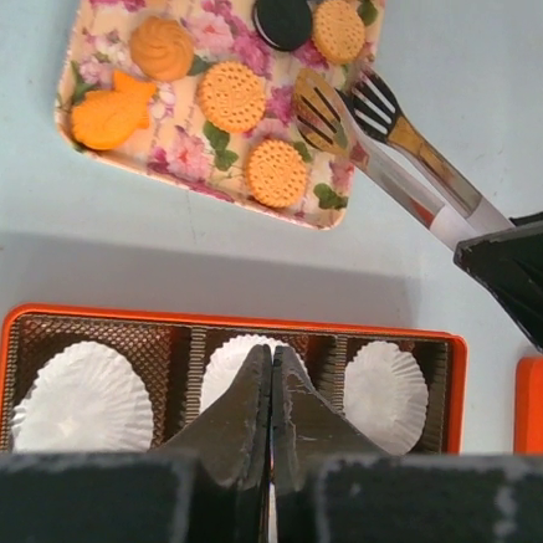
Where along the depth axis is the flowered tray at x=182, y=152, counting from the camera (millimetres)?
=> About 363mm.
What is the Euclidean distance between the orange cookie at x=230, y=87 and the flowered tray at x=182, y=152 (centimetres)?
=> About 5.6cm.
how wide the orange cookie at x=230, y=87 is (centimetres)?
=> About 4.8cm.
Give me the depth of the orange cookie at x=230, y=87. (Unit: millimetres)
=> About 366mm.
